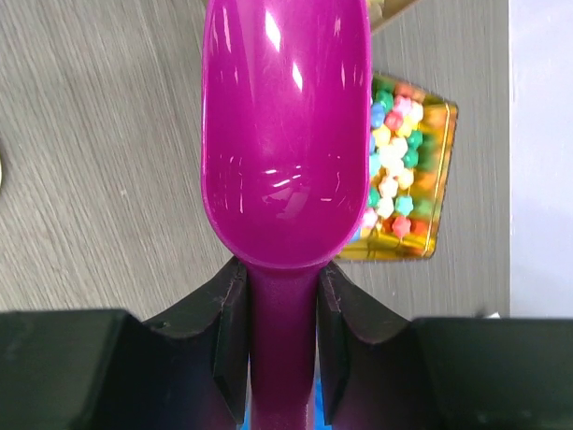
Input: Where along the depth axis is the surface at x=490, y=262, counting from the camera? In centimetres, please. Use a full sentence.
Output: The surface at x=490, y=262 appears at a camera distance of 55.7 cm.
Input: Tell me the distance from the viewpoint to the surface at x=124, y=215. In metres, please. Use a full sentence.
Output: The surface at x=124, y=215 appears at a camera distance of 0.278 m.
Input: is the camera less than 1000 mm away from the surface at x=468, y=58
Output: Yes
